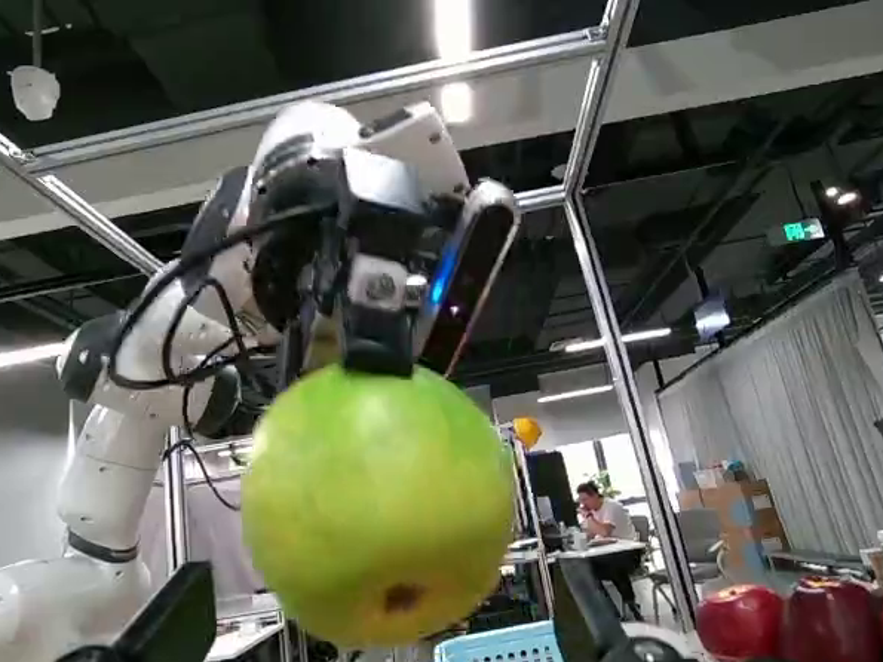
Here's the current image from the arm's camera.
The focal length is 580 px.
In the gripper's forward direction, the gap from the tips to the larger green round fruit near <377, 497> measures 0.014 meters.
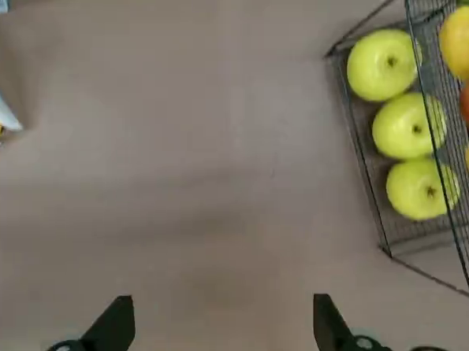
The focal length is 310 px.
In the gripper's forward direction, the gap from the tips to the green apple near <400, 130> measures 0.349 meters.
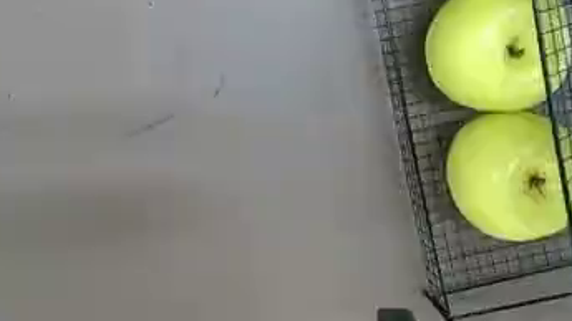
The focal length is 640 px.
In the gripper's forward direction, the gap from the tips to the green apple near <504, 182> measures 0.347 meters.
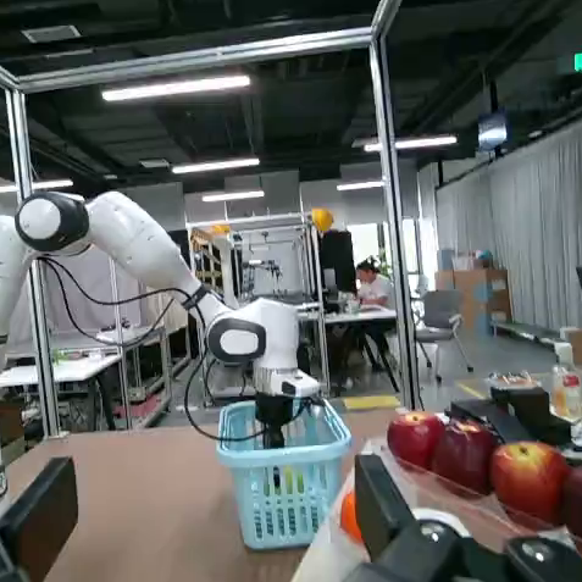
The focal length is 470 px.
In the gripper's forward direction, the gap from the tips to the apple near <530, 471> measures 0.291 meters.
